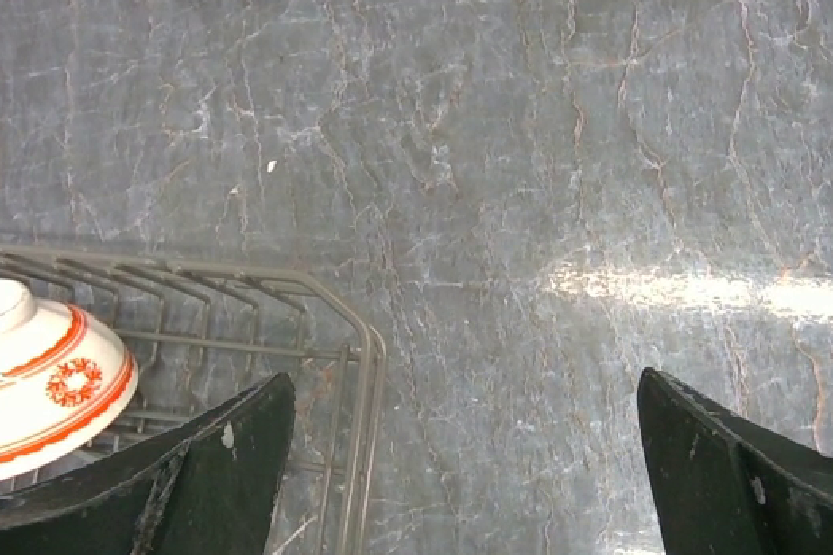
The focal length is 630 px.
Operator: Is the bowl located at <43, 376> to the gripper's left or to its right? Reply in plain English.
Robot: The side of the gripper that the bowl located at <43, 376> is on is the left.
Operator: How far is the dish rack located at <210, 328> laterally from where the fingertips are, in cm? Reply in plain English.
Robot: I need to move sideways to line up with the dish rack located at <210, 328>, and the move is 15.3 cm to the left.
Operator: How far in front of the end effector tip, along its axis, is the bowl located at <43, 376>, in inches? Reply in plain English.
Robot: The approach depth from the fingertips to the bowl located at <43, 376> is about 3.0 in.
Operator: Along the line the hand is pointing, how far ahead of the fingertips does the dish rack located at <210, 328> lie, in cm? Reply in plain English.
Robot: The gripper's remaining advance to be level with the dish rack located at <210, 328> is 14.7 cm.
